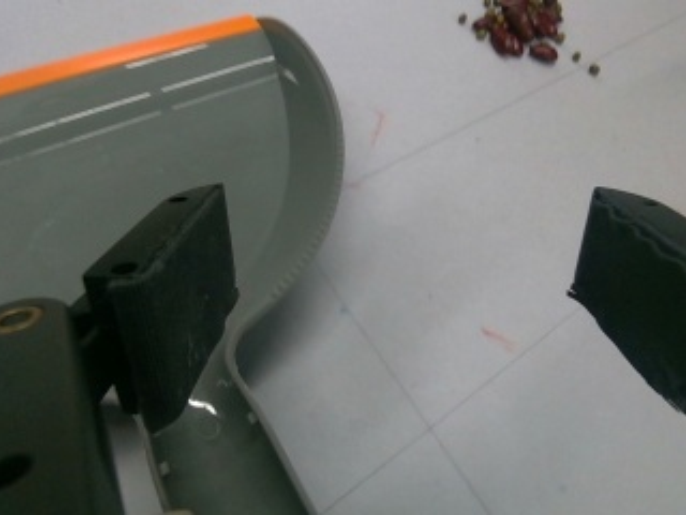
d(the spot at pixel 474,365, the dustpan seen at 84,162) (cm): 16.3
estimated depth of the dustpan seen at 84,162 (cm): 18.2
measured depth of the spot at pixel 676,383 (cm): 7.4
farther from lens, the spot at pixel 459,146 or the spot at pixel 101,286: spot at pixel 459,146
